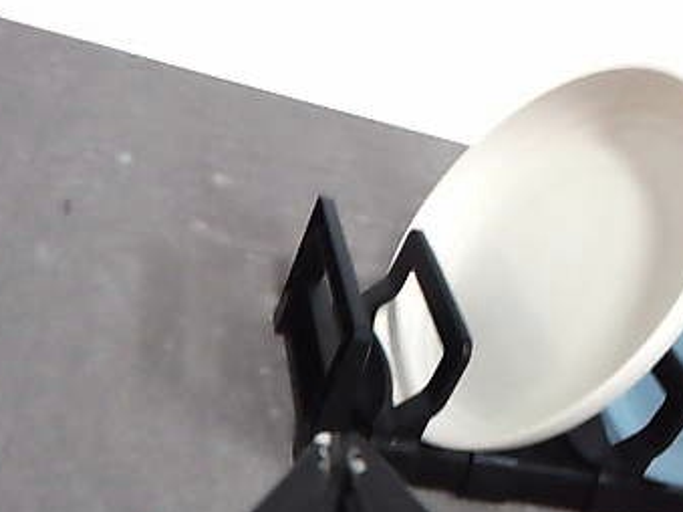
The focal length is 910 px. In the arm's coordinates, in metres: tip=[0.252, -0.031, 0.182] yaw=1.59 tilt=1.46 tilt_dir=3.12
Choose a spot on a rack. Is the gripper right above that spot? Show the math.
Rack: at (365, 325)
Spot straight below the gripper: below the image
Error right in the image: about 0.042 m
Error up in the image: about 0.217 m
Image right, in the arm's axes = (cos(yaw), sin(yaw)) = (cos(1.59), sin(1.59)) = (-0.019, 1.000)
Image up, in the arm's axes = (-sin(yaw), cos(yaw)) = (-1.000, -0.019)
Move = error right * image right + error up * image up = 0.042 * (-0.019, 1.000) + 0.217 * (-1.000, -0.019) = (-0.218, 0.038) m
Goal = tip + move = (0.252, -0.031) + (-0.218, 0.038) = (0.034, 0.007) m
Length of the move = sqrt((-0.218)^2 + 0.038^2) = 0.221 m
Lined up (within 0.02 m)? 0.221 >= 0.02, so no
